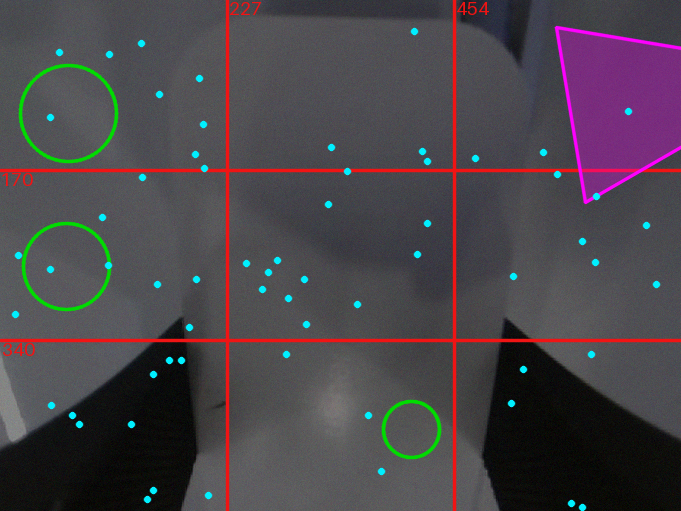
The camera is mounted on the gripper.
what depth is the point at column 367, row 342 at I'd say 9.8cm.
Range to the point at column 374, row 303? Close to 9.6cm.
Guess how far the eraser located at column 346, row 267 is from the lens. Approximately 9.4cm.
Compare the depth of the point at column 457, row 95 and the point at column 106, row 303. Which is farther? The point at column 106, row 303 sits farther back.
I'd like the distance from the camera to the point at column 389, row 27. Depth: 8.3cm.
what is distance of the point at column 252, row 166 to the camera The depth is 8.8cm.
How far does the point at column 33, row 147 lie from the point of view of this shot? Depth: 12.3cm.
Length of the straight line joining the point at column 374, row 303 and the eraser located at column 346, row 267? Roughly 0.9cm in a straight line.
